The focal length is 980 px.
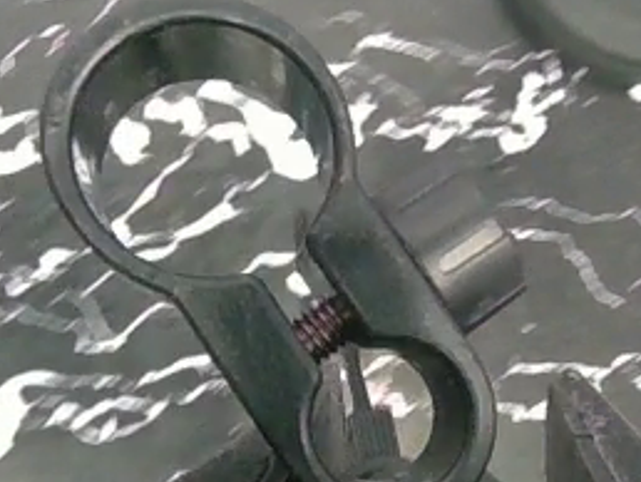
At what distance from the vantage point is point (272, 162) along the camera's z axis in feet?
1.138

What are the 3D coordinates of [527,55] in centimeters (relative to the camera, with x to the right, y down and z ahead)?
(7.9, -7.0, 36.3)

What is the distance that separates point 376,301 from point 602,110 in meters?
0.283

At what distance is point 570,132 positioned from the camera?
358 millimetres

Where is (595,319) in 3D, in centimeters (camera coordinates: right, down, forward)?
(10.0, 2.8, 34.4)

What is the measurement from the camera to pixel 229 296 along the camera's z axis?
0.337 ft

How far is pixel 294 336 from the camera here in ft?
0.337

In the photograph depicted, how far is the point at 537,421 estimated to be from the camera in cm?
33.4

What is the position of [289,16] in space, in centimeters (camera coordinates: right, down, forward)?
(-1.0, -8.1, 35.9)

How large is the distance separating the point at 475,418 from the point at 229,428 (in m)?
0.235

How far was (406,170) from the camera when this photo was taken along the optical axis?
0.350 metres

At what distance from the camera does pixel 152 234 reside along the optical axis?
0.338 meters

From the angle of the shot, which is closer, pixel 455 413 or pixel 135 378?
pixel 455 413

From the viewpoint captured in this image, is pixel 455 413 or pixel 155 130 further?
pixel 155 130

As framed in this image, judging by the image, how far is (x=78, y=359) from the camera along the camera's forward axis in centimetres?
32.8

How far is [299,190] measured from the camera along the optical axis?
0.345m

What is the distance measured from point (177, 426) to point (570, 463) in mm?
227

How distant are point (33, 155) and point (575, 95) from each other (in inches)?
7.64

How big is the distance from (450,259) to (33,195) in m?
0.257

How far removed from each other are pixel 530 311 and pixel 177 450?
0.129m
